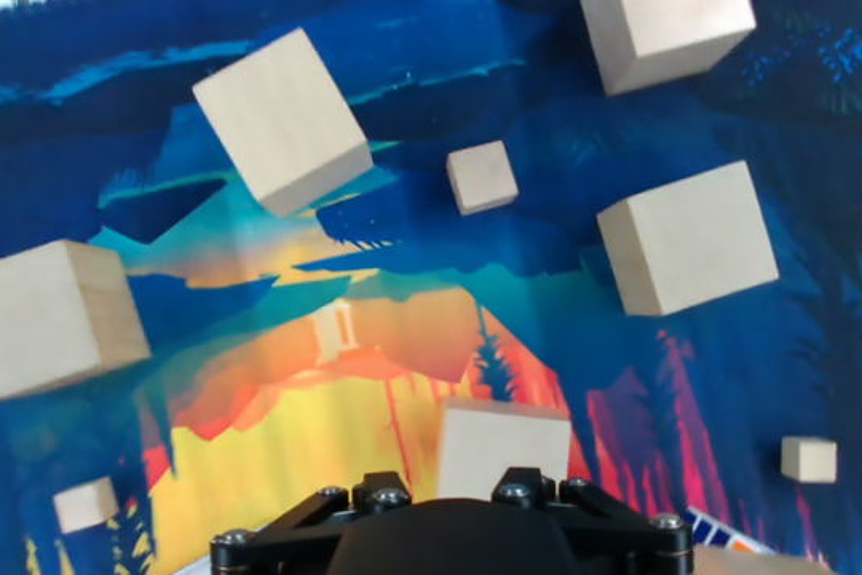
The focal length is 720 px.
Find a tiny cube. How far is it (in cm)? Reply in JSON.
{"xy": [482, 176], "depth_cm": 36.9}
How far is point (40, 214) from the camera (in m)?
0.387
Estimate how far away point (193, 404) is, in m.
0.387
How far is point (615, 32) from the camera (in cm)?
36.6
